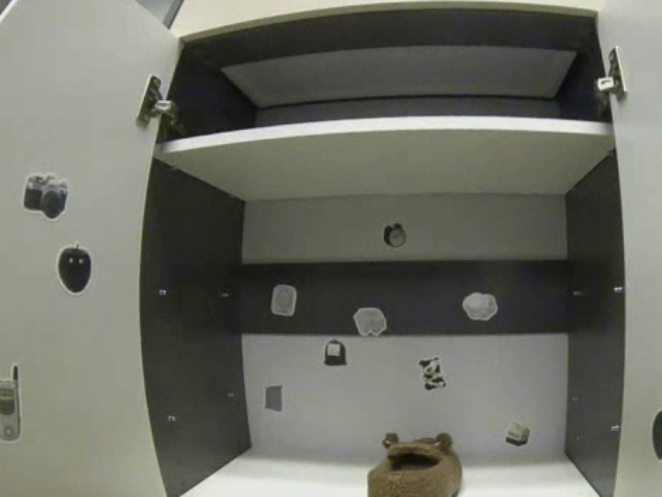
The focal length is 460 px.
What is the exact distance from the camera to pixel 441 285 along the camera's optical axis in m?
0.67

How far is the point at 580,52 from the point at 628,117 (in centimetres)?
22.1

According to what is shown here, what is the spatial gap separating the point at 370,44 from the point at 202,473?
2.232 ft

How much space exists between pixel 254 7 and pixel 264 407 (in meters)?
0.67

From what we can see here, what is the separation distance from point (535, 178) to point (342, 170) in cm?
25.8

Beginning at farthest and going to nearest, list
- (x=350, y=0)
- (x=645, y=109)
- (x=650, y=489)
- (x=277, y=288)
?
(x=277, y=288) > (x=350, y=0) > (x=645, y=109) > (x=650, y=489)

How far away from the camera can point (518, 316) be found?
63.1cm

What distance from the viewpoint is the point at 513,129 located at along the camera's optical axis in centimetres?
39.9

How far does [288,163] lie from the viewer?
55.0 centimetres

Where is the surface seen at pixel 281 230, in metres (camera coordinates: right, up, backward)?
(-0.083, 0.034, -0.744)

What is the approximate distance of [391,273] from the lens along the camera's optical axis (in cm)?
69.0

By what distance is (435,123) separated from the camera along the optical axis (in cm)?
42.2

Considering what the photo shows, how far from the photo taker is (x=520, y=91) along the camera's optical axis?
632 mm

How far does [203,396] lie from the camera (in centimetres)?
58.6

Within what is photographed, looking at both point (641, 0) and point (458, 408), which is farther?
point (458, 408)

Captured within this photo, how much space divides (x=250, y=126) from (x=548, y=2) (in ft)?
1.68

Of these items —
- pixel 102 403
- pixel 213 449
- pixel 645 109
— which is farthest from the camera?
pixel 213 449

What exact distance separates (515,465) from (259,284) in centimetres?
51.3

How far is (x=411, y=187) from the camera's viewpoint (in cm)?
64.9

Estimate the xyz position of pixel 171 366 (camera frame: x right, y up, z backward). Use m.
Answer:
(-0.204, -0.154, -0.517)

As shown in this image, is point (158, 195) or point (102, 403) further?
point (158, 195)

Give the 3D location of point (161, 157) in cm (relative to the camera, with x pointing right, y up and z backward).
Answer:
(-20.6, 12.3, -50.3)

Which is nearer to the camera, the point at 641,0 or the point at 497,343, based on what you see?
the point at 641,0
